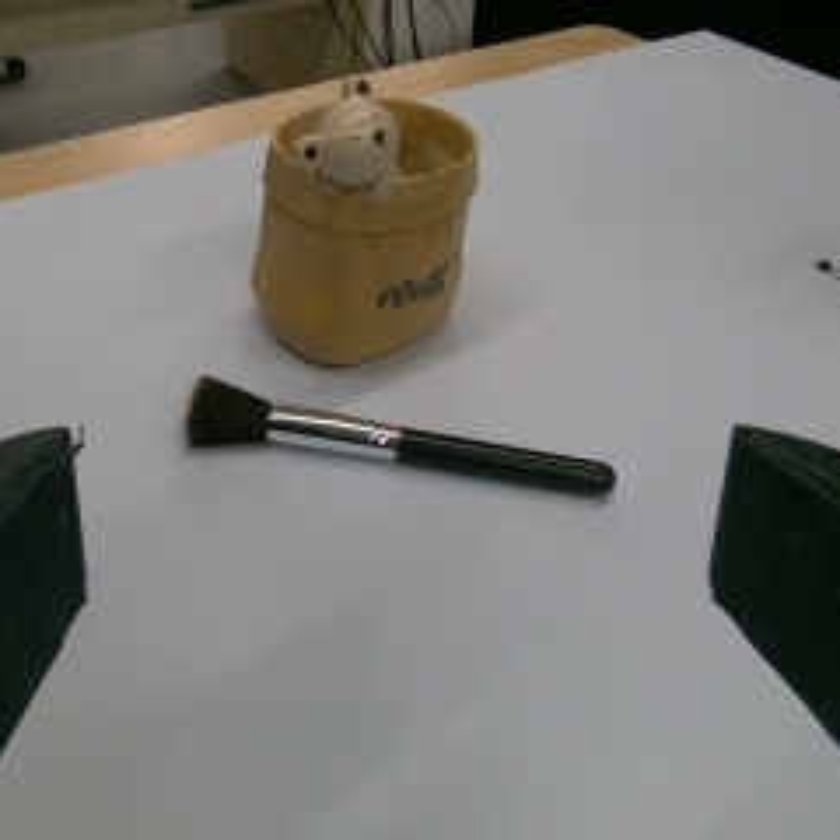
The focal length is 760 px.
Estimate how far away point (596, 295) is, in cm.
34.3
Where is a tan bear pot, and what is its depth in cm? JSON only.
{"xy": [358, 271], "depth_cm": 27.0}
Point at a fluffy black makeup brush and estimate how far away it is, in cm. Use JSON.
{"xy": [232, 418], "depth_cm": 26.4}
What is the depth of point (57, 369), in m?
0.30
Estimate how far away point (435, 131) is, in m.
0.30
